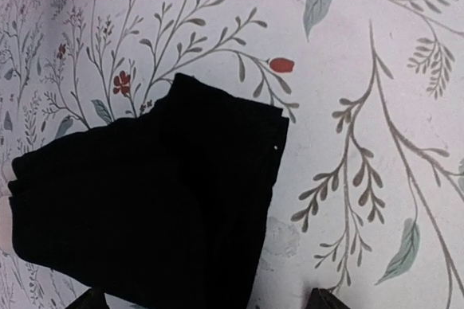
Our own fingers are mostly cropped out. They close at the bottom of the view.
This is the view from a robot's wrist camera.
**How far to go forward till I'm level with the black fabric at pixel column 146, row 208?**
5.0 centimetres

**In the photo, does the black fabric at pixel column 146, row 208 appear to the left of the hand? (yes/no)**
Yes

